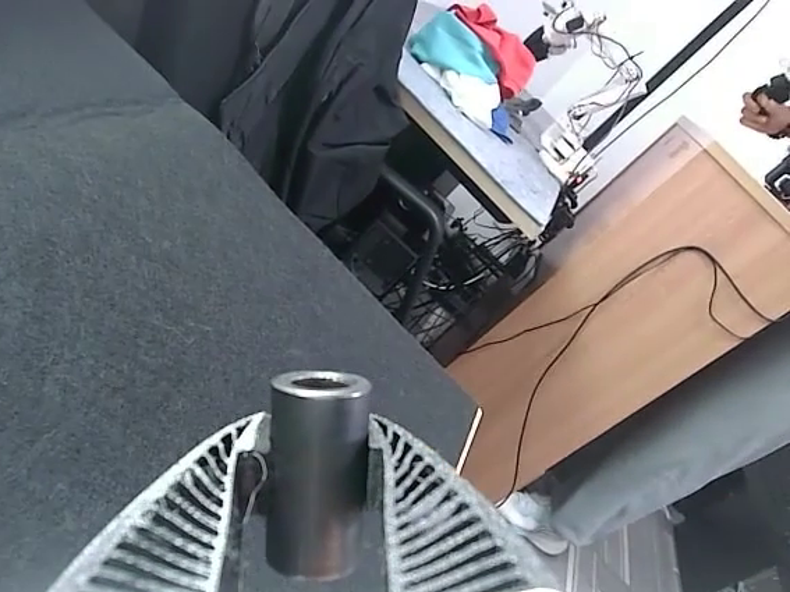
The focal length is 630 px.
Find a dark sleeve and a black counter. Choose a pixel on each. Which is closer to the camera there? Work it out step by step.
Dark sleeve: pixel (315, 502), depth ≈ 12.1 cm
Black counter: pixel (36, 279), depth ≈ 25.3 cm
Compare the depths: 12.1 < 25.3
Closer: dark sleeve
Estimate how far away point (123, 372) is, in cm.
25.1
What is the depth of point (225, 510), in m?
0.10
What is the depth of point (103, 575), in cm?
8.5
